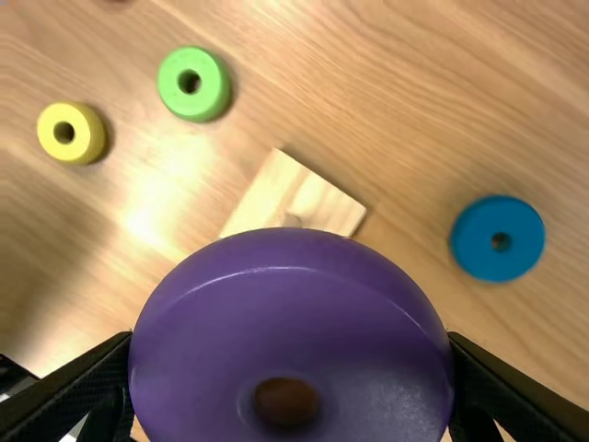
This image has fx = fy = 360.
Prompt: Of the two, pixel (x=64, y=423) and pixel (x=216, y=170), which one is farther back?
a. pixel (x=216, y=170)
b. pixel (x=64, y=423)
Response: a

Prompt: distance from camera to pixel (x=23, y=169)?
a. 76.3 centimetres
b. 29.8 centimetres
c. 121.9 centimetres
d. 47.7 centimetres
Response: b

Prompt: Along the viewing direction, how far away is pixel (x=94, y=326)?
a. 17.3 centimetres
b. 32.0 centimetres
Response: b

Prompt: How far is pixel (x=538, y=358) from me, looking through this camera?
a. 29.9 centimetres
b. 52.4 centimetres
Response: a

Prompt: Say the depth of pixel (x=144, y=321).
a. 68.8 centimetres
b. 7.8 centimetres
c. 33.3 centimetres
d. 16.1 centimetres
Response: b

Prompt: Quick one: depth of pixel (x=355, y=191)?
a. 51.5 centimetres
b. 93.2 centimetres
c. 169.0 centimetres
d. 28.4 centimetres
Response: d

